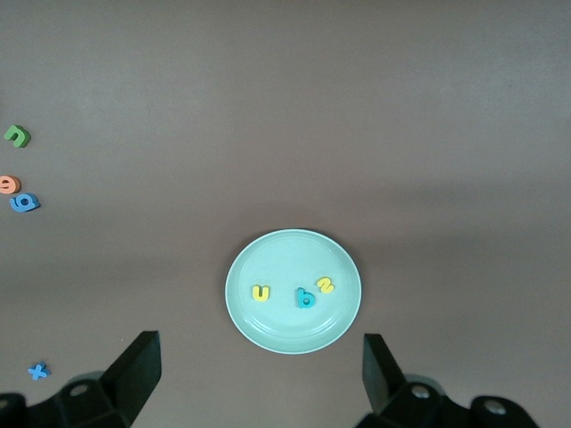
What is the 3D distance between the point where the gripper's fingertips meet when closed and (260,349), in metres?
0.416

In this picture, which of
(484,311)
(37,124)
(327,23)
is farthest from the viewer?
(484,311)

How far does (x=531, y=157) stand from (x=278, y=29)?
0.389 meters

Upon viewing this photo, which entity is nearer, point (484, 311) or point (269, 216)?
point (269, 216)

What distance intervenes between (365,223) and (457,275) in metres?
0.165

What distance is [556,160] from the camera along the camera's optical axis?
48.1 cm

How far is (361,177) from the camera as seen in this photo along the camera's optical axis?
1.596ft

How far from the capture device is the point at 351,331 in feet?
1.777

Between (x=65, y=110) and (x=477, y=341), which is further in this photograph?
(x=477, y=341)

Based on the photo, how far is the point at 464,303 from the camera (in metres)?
0.530

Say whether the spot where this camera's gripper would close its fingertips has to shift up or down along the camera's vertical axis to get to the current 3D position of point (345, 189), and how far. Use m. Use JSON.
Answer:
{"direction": "up", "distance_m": 0.097}

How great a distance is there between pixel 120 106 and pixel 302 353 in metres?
0.439

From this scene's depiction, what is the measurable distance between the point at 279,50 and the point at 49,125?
0.331 meters

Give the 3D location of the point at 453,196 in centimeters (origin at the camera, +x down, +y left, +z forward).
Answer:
(-2.7, -23.8, 49.3)

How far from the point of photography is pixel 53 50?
0.449 meters

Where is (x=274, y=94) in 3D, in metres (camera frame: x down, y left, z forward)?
(-0.162, 0.018, 0.461)

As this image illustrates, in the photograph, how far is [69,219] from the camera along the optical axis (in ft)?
1.641

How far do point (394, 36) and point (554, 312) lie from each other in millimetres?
482

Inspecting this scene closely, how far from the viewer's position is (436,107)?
46.5cm

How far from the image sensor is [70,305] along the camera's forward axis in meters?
0.532

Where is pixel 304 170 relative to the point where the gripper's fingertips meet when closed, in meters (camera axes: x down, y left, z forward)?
(-0.122, -0.035, 0.320)

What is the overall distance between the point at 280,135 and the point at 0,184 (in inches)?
15.65

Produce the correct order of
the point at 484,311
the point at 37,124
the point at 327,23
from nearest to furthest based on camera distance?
the point at 327,23 → the point at 37,124 → the point at 484,311

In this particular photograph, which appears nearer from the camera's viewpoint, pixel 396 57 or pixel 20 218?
pixel 396 57

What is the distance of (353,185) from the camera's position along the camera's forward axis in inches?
19.26

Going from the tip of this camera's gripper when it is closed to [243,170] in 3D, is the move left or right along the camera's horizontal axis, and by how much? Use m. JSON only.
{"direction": "left", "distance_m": 0.052}

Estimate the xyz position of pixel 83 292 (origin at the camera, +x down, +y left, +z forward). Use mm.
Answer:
(118, 314, 526)
